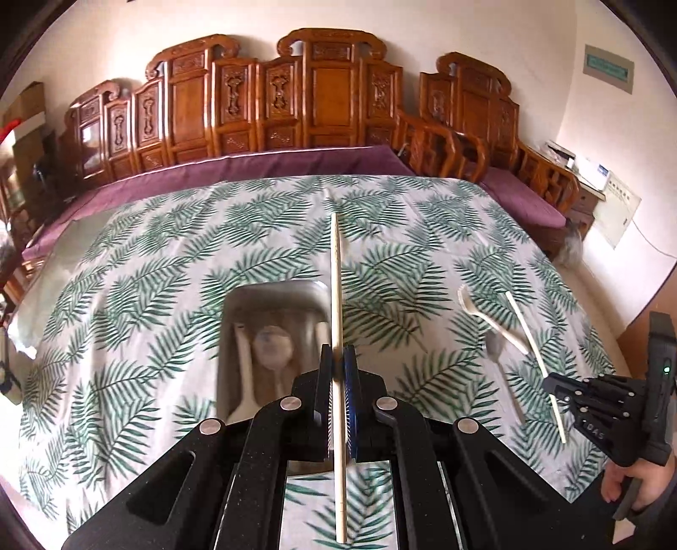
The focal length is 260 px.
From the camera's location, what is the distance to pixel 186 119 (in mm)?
925

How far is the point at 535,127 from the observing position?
114.7cm

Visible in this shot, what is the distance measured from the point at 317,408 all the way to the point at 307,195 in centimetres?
53.9

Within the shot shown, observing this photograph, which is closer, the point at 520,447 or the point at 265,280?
the point at 520,447

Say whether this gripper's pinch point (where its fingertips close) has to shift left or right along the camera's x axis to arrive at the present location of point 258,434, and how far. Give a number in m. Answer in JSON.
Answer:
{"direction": "left", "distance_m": 0.022}

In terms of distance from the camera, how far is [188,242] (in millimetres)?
429

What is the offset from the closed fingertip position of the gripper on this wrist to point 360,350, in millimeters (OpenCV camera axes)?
(27, 41, 178)

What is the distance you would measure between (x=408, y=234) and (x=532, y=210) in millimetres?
844

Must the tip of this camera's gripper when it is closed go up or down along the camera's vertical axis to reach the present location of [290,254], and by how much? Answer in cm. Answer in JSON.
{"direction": "up", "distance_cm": 9.0}

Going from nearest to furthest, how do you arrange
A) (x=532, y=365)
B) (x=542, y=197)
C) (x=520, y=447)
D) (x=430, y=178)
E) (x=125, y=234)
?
(x=520, y=447) → (x=532, y=365) → (x=125, y=234) → (x=430, y=178) → (x=542, y=197)

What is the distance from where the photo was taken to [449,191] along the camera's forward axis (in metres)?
0.63

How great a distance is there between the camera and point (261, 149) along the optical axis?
3.604ft

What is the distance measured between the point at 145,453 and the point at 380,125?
1.42 m

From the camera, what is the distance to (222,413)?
0.672 feet

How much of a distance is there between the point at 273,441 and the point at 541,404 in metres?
0.37

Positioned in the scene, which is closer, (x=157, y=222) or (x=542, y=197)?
(x=157, y=222)

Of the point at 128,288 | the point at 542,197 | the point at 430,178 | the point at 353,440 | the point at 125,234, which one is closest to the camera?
the point at 353,440

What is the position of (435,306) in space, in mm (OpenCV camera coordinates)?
(142, 27, 361)

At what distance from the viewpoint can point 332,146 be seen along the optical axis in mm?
1145

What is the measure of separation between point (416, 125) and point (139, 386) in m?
1.20

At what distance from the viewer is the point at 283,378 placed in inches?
10.79

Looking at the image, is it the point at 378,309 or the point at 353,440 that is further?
the point at 378,309

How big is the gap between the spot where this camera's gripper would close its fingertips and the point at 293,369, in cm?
16.9

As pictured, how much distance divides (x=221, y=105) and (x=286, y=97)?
1.049 ft

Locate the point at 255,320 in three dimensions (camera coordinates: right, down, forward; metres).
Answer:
(-0.104, 0.041, 0.315)

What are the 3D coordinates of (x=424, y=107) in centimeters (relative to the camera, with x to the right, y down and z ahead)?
(44.7, -93.5, 105.8)

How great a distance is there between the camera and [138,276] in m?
0.36
